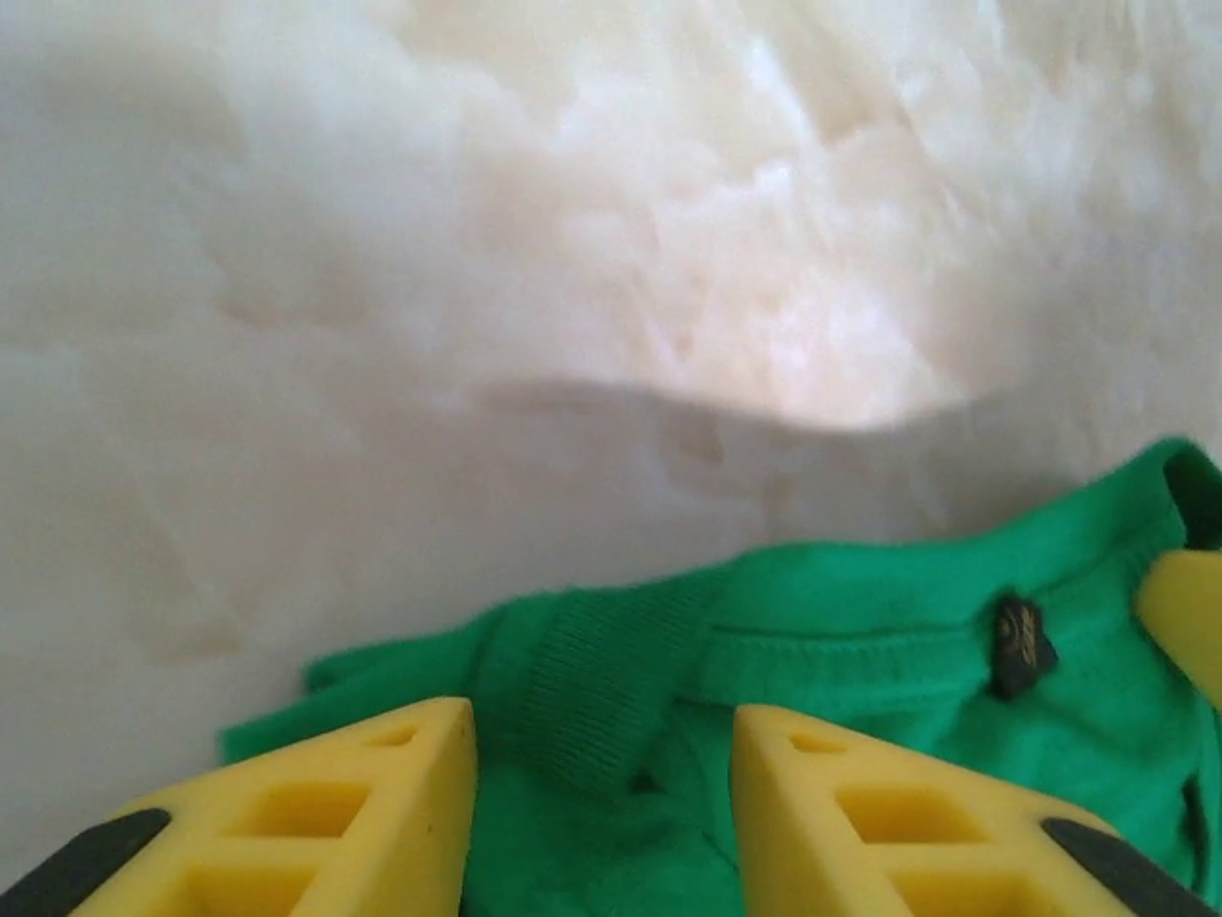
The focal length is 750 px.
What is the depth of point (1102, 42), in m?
0.221
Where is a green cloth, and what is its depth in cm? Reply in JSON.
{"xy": [604, 692], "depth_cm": 10.6}
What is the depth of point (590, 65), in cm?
13.0
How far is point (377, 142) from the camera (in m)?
0.111
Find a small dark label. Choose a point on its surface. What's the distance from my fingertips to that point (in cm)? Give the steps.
Where the fingertips would meet: pixel (604, 739), depth ≈ 9.4 cm
Small dark label: pixel (1024, 654), depth ≈ 13.4 cm
Ahead = object depth - fingertip depth = 13.4 - 9.4 = 4.0 cm
Right of the fingertips ≈ 7.6 cm
Down from the fingertips ≈ 0.0 cm
Straight-line distance = sqrt(ahead^2 + right^2 + down^2) = sqrt(4.0^2 + 7.6^2 + 0.0^2) = 8.6 cm
